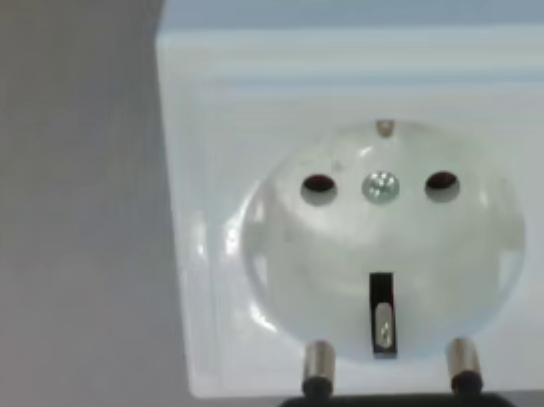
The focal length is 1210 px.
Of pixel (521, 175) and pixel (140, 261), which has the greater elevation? pixel (521, 175)
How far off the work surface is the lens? 20 cm
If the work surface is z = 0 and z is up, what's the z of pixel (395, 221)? 3 cm
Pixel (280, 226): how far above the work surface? 4 cm
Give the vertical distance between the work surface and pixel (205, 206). 5 cm
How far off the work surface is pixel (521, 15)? 4 cm
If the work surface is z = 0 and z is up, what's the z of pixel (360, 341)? 5 cm
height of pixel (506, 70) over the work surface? 5 cm
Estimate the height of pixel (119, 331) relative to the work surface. 0 cm
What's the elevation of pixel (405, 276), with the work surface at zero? 4 cm
